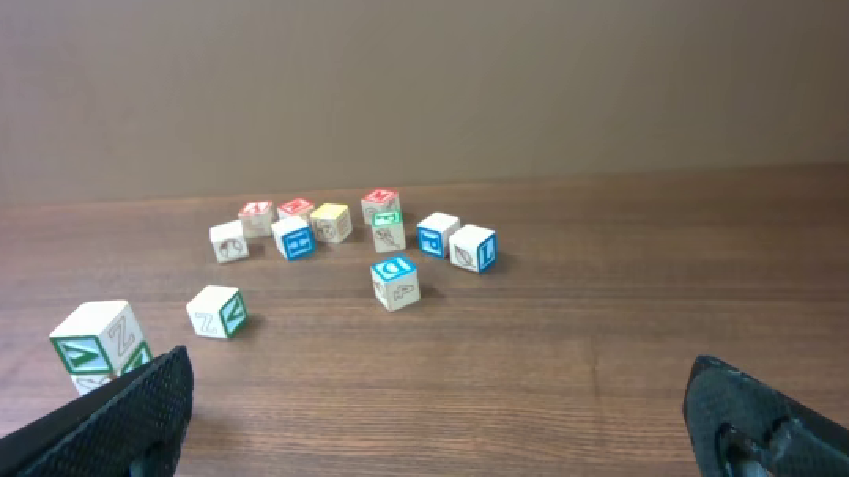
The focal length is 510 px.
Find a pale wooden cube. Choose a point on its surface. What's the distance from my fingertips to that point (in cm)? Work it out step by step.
Where the fingertips would meet: at (438, 379), depth ≈ 9.5 cm
Pale wooden cube: at (218, 312), depth ≈ 39.8 cm
Forward = object depth − fingertip depth = 39.8 − 9.5 = 30.3 cm
Right of the fingertips ≈ -17.3 cm
Down from the fingertips ≈ 5.9 cm
Distance = √(forward² + right² + down²) = √(30.3² + (-17.3)² + 5.9²) = 35.4 cm
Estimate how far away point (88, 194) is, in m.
0.706
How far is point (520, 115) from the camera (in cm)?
60.4
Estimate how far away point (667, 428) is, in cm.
29.6
